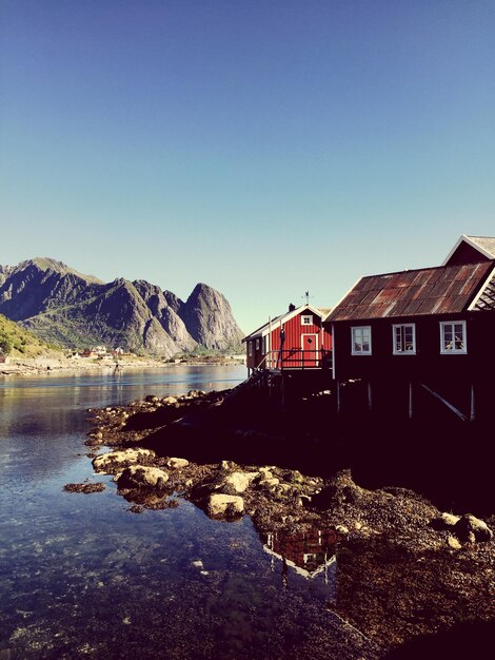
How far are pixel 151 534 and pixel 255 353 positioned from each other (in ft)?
88.4

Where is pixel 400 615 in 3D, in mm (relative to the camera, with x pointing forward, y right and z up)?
(10781, 3813, -7089)

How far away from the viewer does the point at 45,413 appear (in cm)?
4962

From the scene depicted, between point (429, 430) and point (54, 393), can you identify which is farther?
point (54, 393)

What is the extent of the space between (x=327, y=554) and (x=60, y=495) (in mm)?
13559

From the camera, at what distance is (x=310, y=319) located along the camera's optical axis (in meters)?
38.4

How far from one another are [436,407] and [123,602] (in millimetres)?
18858

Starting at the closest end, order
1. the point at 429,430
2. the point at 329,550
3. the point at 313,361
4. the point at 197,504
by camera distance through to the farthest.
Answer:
the point at 329,550, the point at 197,504, the point at 429,430, the point at 313,361

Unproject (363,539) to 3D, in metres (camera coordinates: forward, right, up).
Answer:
(15.09, 4.05, -7.28)

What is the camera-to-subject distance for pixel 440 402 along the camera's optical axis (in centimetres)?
2370

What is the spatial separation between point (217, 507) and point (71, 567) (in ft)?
20.1

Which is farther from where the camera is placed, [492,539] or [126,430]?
[126,430]

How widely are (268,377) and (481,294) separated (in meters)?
17.7

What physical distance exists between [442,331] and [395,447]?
6445 millimetres

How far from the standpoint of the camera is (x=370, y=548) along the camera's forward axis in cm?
1436

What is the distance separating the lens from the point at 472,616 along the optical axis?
34.8ft

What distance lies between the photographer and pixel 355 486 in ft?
63.0

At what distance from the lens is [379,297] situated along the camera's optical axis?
2645 centimetres

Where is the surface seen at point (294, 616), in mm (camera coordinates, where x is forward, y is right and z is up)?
(10984, 1188, -7249)

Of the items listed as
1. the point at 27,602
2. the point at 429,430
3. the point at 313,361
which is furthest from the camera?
the point at 313,361

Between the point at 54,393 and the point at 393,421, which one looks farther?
the point at 54,393

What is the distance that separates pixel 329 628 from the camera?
10398 millimetres

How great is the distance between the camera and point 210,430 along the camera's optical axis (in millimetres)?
32625
